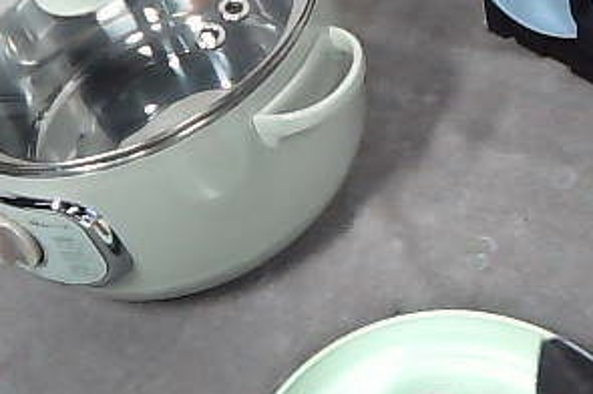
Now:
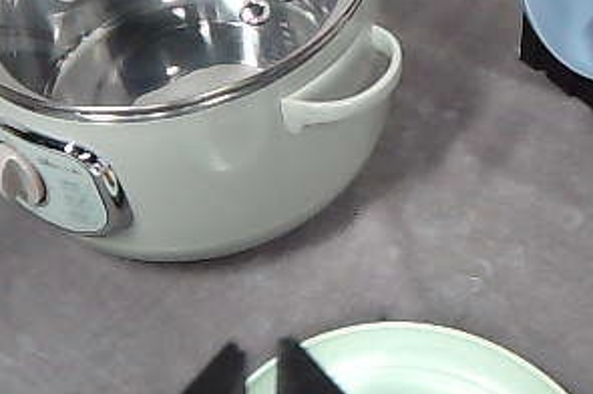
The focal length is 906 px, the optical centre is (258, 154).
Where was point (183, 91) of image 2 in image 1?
[160, 126]
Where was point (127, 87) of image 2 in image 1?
[109, 134]
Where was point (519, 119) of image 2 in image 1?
[497, 90]
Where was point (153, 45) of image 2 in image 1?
[127, 87]
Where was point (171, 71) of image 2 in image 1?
[149, 109]
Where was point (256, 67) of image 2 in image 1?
[228, 89]
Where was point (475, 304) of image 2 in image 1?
[485, 281]
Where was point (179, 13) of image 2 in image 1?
[145, 51]
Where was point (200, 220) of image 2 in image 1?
[198, 250]
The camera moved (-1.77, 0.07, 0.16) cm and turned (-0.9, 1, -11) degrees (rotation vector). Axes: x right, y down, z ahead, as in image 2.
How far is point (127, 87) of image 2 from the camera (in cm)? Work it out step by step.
In image 1: (109, 134)
Lens distortion: small
Corrected for the turn = (109, 134) rotated by (0.9, -1, 11) degrees = (101, 90)
Shift in x = 101 - 127 = -26 px
Pixels from centre = 101 - 258 = -157 px
Depth = (focal length * move right - pixels from centre * move ahead) / shift = (906 * (-1.77) - (-157) * 0.16) / (-26) = (-1603.62 - (-25.12)) / (-26) = -1578.5 / (-26) = 60.7 cm
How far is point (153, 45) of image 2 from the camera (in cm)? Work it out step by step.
In image 1: (127, 87)
Lens distortion: small
Corrected for the turn = (127, 87) rotated by (0.9, -1, 11) degrees = (127, 47)
Shift in x = 127 - 153 = -26 px
Pixels from centre = 127 - 258 = -131 px
Depth = (focal length * move right - pixels from centre * move ahead) / shift = (906 * (-1.77) - (-131) * 0.16) / (-26) = (-1603.62 - (-20.96)) / (-26) = -1582.66 / (-26) = 60.9 cm
